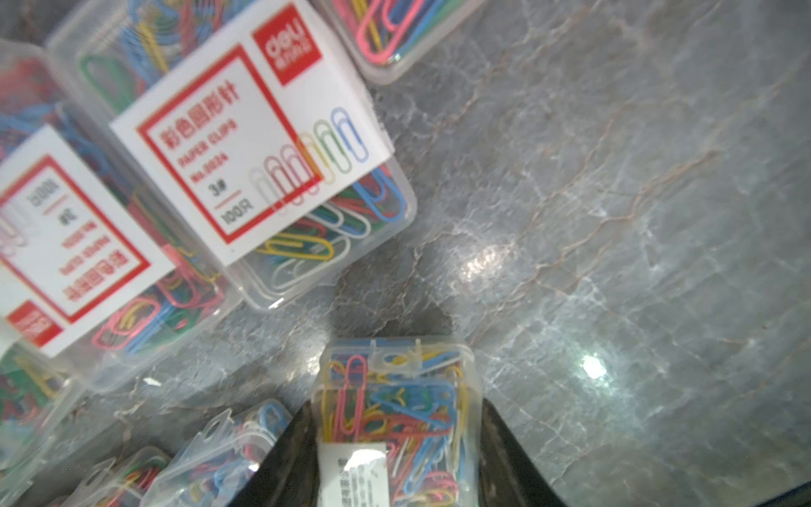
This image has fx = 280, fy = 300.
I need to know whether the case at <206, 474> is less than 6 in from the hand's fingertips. Yes
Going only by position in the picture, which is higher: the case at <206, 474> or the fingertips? The fingertips
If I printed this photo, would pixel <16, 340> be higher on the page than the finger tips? Yes
